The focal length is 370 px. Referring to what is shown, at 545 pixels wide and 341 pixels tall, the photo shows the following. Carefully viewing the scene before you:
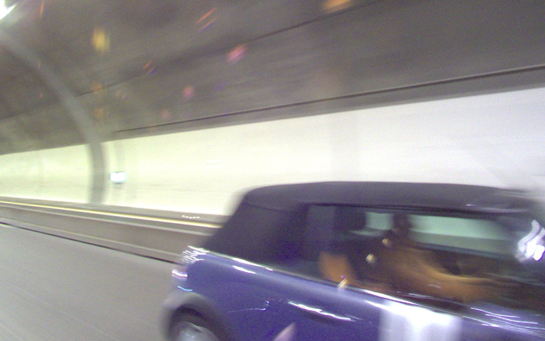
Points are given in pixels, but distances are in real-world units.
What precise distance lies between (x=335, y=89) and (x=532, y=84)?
4.03m

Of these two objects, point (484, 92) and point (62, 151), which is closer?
point (484, 92)

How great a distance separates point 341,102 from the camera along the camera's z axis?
32.8 feet

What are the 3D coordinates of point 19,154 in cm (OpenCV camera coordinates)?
(-1680, -107, 2320)

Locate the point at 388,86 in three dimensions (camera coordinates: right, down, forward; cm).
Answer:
(272, -195, 918)

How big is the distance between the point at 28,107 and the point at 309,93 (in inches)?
651

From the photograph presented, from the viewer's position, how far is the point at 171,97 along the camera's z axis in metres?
13.1

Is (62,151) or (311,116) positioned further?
(62,151)

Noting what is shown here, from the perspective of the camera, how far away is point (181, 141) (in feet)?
45.5

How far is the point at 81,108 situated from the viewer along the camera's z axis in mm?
16510

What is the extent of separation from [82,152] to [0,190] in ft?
42.2

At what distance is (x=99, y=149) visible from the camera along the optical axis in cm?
1738

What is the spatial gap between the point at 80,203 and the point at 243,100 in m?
11.9

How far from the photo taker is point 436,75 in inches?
337

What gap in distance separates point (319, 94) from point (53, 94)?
1357 cm

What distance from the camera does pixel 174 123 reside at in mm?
13797

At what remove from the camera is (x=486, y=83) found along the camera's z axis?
8.12m

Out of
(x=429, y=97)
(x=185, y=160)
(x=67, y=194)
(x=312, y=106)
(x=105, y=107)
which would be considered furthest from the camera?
(x=67, y=194)

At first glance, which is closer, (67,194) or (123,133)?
(123,133)

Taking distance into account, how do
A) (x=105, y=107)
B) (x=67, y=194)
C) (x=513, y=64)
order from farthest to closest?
1. (x=67, y=194)
2. (x=105, y=107)
3. (x=513, y=64)

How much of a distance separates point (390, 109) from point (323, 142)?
198 centimetres

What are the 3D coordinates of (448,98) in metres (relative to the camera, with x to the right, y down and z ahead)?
(3.82, -1.55, 8.59)

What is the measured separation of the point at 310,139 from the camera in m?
10.8
